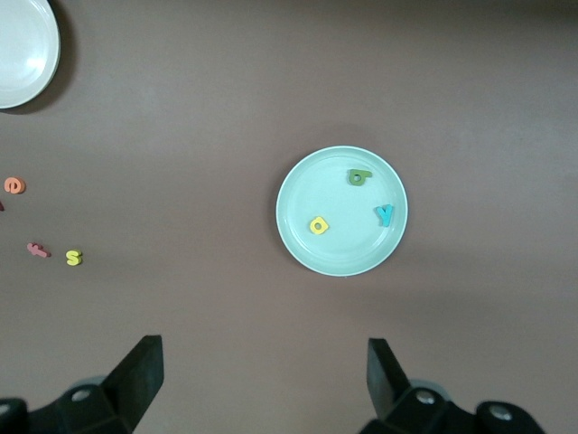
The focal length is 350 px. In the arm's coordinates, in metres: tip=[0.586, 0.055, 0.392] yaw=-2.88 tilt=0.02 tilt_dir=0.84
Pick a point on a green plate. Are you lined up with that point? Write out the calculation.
Green plate: at (299, 218)
Where the gripper would land: (286, 225)
Error right in the picture ≈ 0.020 m
Error up in the picture ≈ 0.010 m
Picture right, in the arm's axes = (cos(yaw), sin(yaw)) = (cos(-2.88), sin(-2.88)) = (-0.966, -0.259)
Picture up, in the arm's axes = (-sin(yaw), cos(yaw)) = (0.259, -0.966)
Move = error right · picture right + error up · picture up = 0.020 · (-0.966, -0.259) + 0.010 · (0.259, -0.966) = (-0.017, -0.015) m
Goal = tip + move = (0.586, 0.055) + (-0.017, -0.015) = (0.569, 0.040) m
Length of the move = √((-0.017)² + (-0.015)²) = 0.023 m
Lined up (within 0.02 m)? 0.023 ≥ 0.02, so no
